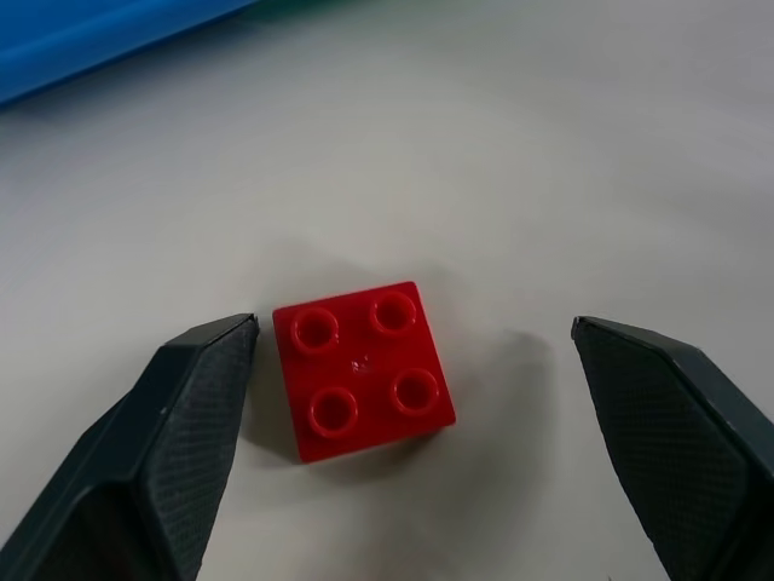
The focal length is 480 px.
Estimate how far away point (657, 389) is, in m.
0.07
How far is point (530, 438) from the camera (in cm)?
10.7
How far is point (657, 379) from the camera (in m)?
0.07
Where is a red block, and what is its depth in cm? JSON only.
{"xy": [362, 370], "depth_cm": 9.9}
